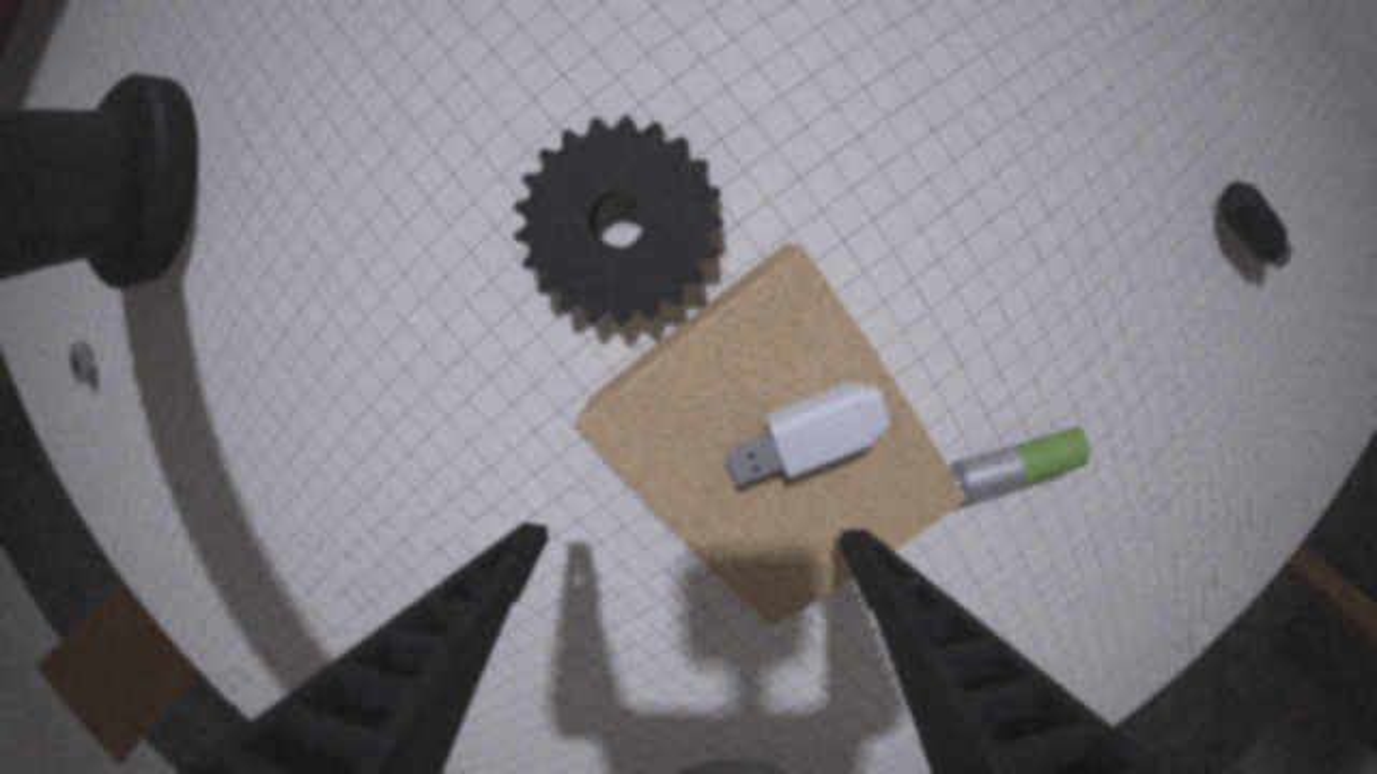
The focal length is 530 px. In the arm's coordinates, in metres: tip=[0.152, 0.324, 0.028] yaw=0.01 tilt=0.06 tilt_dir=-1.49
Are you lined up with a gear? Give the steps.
Gear: pixel (573, 220)
Spot straight below the gripper: (694, 518)
Error right in the picture ≈ -0.032 m
Error up in the picture ≈ 0.076 m
Picture right, in the arm's axes = (cos(yaw), sin(yaw)) = (cos(0.01), sin(0.01)) = (1.000, 0.010)
Picture up, in the arm's axes = (-sin(yaw), cos(yaw)) = (-0.010, 1.000)
Move = error right × picture right + error up × picture up = -0.032 × (1.000, 0.010) + 0.076 × (-0.010, 1.000) = (-0.033, 0.076) m
New position = tip + move = (0.152, 0.324) + (-0.033, 0.076) = (0.119, 0.400) m
Distance to move = √((-0.033)² + 0.076²) = 0.083 m
Lined up (within 0.02 m)? 0.083 ≥ 0.02, so no
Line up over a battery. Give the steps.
Battery: pixel (1020, 465)
Spot straight below the gripper: (694, 518)
Error right in the picture ≈ 0.103 m
Error up in the picture ≈ 0.009 m
Picture right, in the arm's axes = (cos(yaw), sin(yaw)) = (cos(0.01), sin(0.01)) = (1.000, 0.010)
Picture up, in the arm's axes = (-sin(yaw), cos(yaw)) = (-0.010, 1.000)
Move = error right × picture right + error up × picture up = 0.103 × (1.000, 0.010) + 0.009 × (-0.010, 1.000) = (0.103, 0.010) m
New position = tip + move = (0.152, 0.324) + (0.103, 0.010) = (0.255, 0.334) m
Distance to move = √(0.103² + 0.010²) = 0.103 m
Lined up to begin with (within 0.02 m)? 0.103 ≥ 0.02, so no
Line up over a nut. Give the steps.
Nut: pixel (87, 362)
Spot straight below the gripper: (694, 518)
Error right in the picture ≈ -0.315 m
Error up in the picture ≈ 0.039 m
Picture right, in the arm's axes = (cos(yaw), sin(yaw)) = (cos(0.01), sin(0.01)) = (1.000, 0.010)
Picture up, in the arm's axes = (-sin(yaw), cos(yaw)) = (-0.010, 1.000)
Move = error right × picture right + error up × picture up = -0.315 × (1.000, 0.010) + 0.039 × (-0.010, 1.000) = (-0.315, 0.036) m
New position = tip + move = (0.152, 0.324) + (-0.315, 0.036) = (-0.163, 0.360) m
Distance to move = √((-0.315)² + 0.036²) = 0.317 m
Lined up to begin with (within 0.02 m)? 0.317 ≥ 0.02, so no
